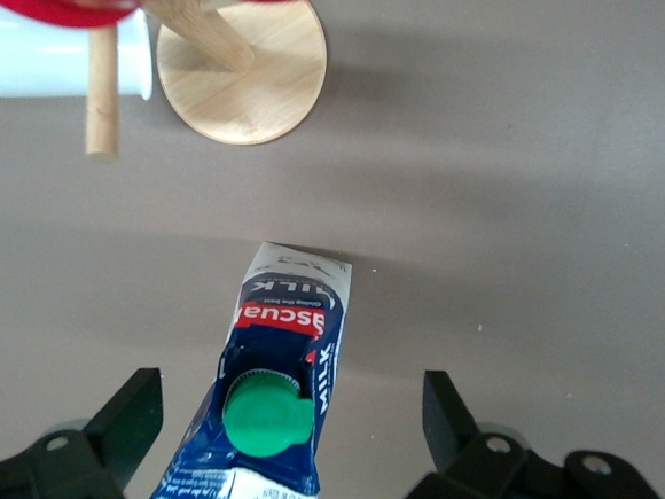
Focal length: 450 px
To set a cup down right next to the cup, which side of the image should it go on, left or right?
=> Left.
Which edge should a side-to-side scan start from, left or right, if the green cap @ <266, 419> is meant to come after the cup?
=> Left.
